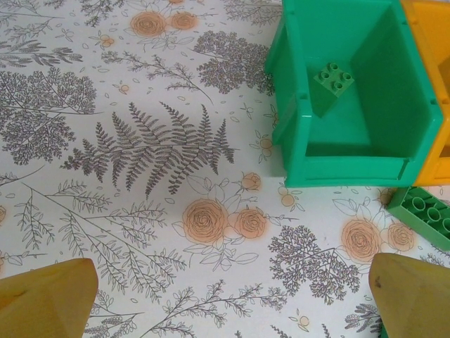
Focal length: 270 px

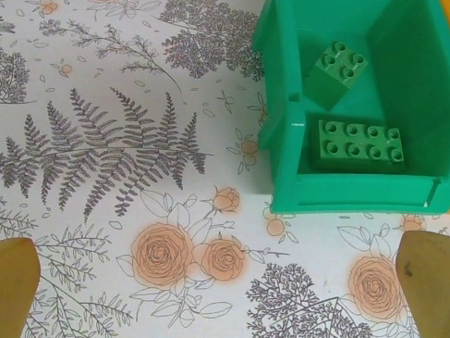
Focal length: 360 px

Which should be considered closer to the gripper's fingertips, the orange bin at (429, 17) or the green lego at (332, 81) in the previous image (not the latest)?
the green lego
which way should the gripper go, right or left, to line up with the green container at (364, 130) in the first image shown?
right
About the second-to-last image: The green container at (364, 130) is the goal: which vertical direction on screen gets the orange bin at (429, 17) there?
down
